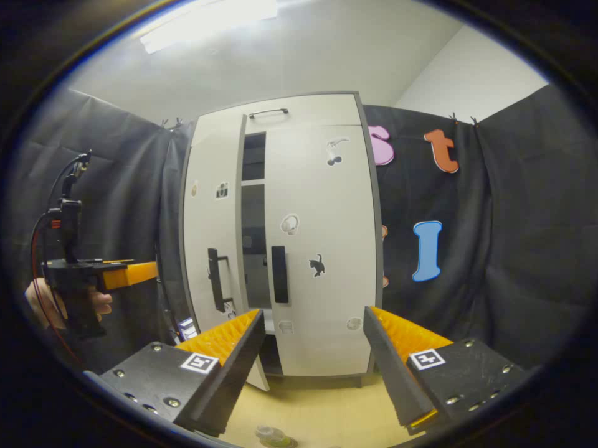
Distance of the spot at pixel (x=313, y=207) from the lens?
44.7 cm

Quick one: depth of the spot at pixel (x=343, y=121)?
46.8 cm

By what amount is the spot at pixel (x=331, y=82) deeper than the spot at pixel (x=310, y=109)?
105.6 cm

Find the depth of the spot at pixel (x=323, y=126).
47.0 cm

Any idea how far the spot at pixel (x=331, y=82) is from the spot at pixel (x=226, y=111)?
169.9 cm

